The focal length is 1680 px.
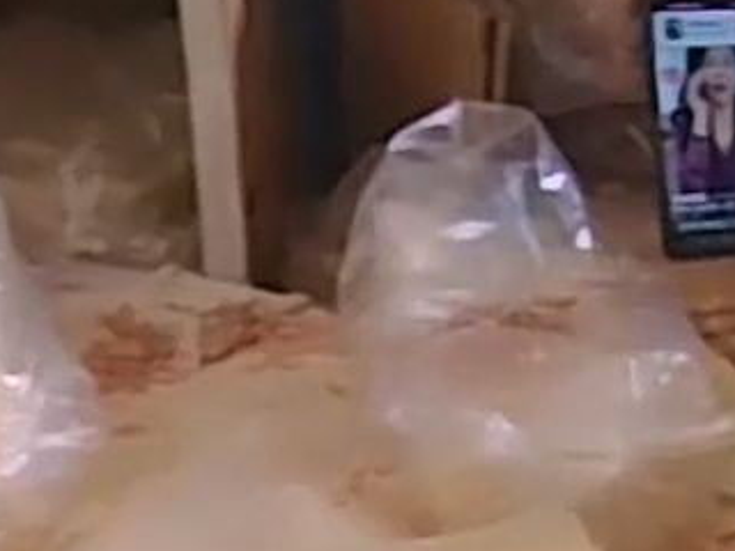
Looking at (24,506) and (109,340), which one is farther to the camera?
(109,340)

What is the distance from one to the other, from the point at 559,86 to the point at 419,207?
17.4cm

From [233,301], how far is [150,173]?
138mm

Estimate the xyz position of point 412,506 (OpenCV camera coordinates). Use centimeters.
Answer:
(2.1, 10.7, 78.8)

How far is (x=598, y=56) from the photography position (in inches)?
40.92

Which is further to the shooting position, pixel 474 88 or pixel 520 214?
pixel 474 88

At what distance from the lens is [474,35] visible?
3.472 ft

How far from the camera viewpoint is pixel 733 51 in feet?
3.304

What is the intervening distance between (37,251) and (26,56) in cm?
22.7

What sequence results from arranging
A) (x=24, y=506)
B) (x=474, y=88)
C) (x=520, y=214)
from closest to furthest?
(x=24, y=506)
(x=520, y=214)
(x=474, y=88)

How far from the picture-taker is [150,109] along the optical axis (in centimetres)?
116.1

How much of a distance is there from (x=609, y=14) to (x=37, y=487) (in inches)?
17.51

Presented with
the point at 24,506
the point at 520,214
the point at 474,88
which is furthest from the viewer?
the point at 474,88

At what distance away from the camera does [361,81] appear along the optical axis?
4.402 ft

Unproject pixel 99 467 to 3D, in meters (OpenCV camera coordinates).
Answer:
(-0.127, 0.093, 0.852)

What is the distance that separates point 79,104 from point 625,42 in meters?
0.376

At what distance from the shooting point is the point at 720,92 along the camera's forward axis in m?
1.002

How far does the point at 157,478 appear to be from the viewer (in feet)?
2.635

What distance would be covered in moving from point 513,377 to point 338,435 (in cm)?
10.3

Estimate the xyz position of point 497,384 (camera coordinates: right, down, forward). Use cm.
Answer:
(5.8, 4.9, 75.3)

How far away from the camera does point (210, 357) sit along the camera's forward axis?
3.143 feet

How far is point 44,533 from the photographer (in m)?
0.801
